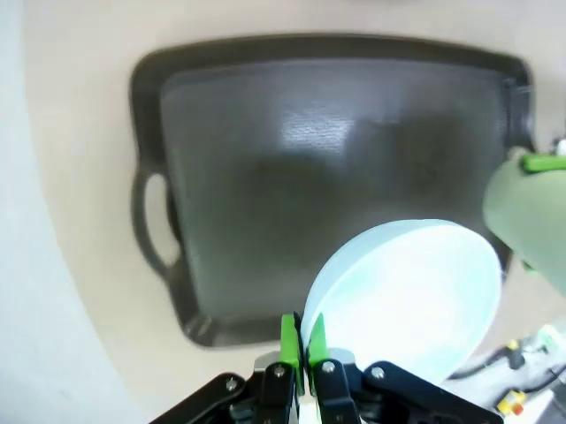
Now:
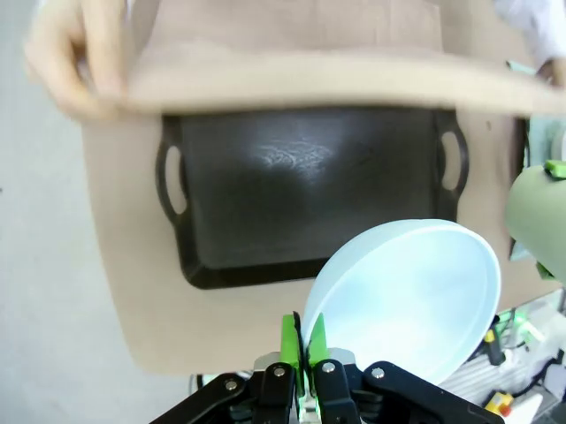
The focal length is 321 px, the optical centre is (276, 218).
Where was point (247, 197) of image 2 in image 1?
[263, 239]
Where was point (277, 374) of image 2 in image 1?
on the gripper
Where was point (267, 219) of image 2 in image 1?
[291, 264]
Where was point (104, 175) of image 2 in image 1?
[65, 218]
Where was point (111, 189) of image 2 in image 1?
[77, 236]
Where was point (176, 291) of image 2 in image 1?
[176, 349]
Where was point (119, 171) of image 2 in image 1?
[84, 213]
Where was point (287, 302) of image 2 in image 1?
hidden
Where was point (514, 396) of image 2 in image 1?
[526, 392]
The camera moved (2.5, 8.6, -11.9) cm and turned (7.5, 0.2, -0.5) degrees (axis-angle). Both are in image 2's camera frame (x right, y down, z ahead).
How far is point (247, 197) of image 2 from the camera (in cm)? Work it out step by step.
Same point in image 1: (263, 239)
Lens distortion: small
Corrected for the turn = (263, 239) rotated by (-7.5, -0.2, 0.5) degrees = (261, 282)
Disparity in y = 282 - 197 = 85 px
Pixels from centre = 282 - 218 = 64 px
Depth = (focal length * move down - pixels from centre * move ahead) / disparity = (321 * 8.6 - 64 * (-11.9)) / 85 = (2760.6 - (-761.6)) / 85 = 3522.2 / 85 = 41.4 cm
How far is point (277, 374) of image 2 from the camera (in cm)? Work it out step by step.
Same point in image 1: it moves with the camera, so can't triangulate
Depth ≈ 9.4 cm
